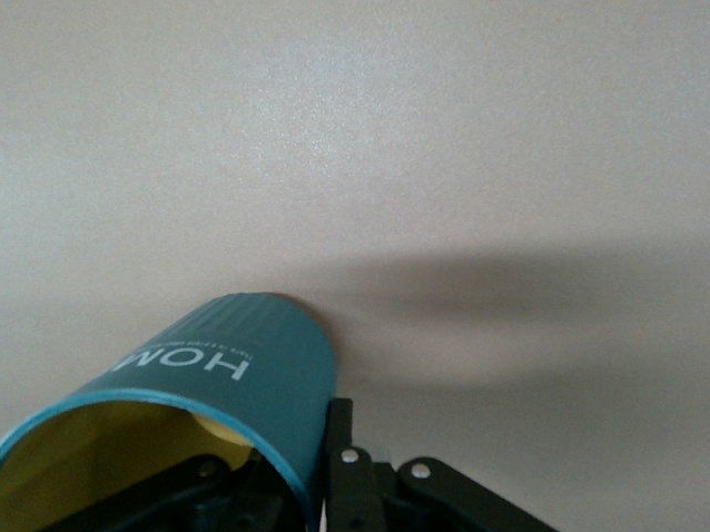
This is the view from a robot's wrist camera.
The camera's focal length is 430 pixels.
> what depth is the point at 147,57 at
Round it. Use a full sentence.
The point at 147,57 is at a depth of 7 inches.
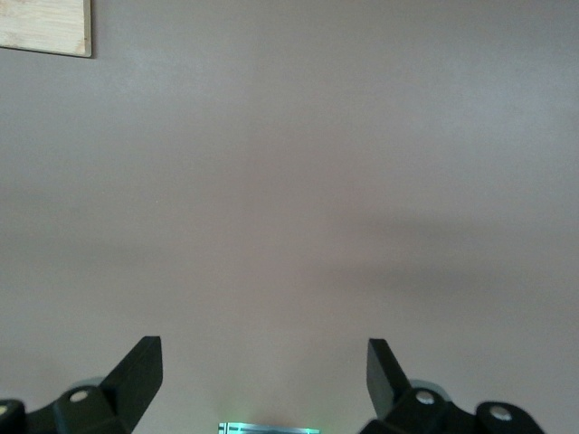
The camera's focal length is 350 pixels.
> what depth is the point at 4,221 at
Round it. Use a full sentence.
The point at 4,221 is at a depth of 22 inches.
